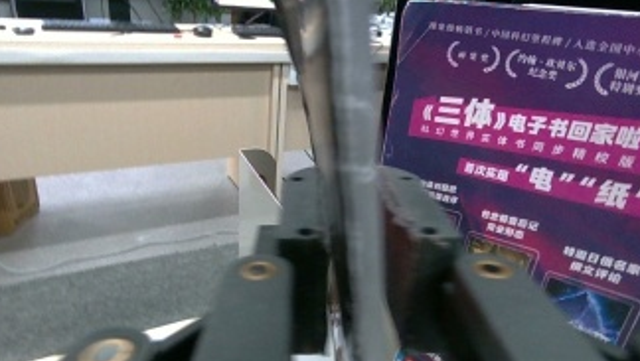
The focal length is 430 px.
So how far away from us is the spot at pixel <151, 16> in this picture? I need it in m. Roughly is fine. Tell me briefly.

Along the camera's viewing axis, the spot at pixel <151, 16> is 1.76 m out.

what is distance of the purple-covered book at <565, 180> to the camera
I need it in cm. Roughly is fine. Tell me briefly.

From the lens, the purple-covered book at <565, 180> is about 21 cm away.

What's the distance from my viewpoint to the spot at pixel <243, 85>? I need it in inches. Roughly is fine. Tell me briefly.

In this image, the depth of the spot at pixel <243, 85> is roughly 58 in.

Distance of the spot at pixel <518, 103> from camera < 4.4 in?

nope

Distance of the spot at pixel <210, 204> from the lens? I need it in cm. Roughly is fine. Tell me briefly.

From where the picture was taken, the spot at pixel <210, 204> is about 194 cm away.

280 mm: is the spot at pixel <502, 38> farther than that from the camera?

nope

